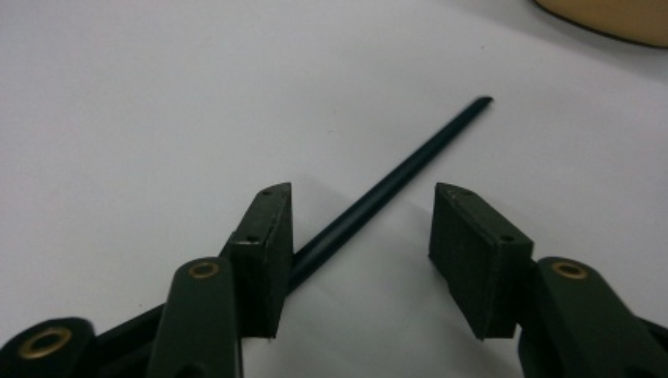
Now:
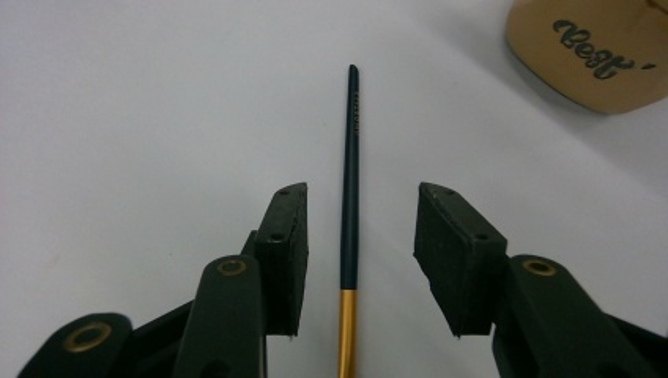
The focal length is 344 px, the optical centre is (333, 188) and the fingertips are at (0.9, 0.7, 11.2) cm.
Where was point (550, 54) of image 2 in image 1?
out of view
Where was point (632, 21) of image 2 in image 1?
out of view
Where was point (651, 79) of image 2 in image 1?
out of view
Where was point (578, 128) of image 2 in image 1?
[649, 69]
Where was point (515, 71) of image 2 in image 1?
[549, 25]
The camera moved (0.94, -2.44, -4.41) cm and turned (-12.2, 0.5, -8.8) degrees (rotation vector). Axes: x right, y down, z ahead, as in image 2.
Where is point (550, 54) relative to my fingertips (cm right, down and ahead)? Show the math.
In image 1: out of view, so can't triangulate
Estimated depth ≈ 15.3 cm
Right of the camera ≈ 9.8 cm
Down from the camera ≈ -6.1 cm
From the fingertips = (right, down, depth) − fingertips = (9.8, -6.1, 15.3) − (0.9, 0.7, 11.2) = (8.9, -6.8, 4.1) cm
If I closed now, would that point be between the fingertips? no
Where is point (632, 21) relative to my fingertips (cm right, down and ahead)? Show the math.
In image 1: out of view, so can't triangulate
Estimated depth ≈ 12.2 cm
Right of the camera = (x − centre x) × depth ÷ focal length = (632 − 333) × 12.2 ÷ 344 = 10.6 cm
Down from the camera = (y − centre y) × depth ÷ focal length = (21 − 188) × 12.2 ÷ 344 = -5.9 cm
From the fingertips = (right, down, depth) − fingertips = (10.6, -5.9, 12.2) − (0.9, 0.7, 11.2) = (9.7, -6.6, 1.0) cm
If I closed now, would that point be between the fingertips? no
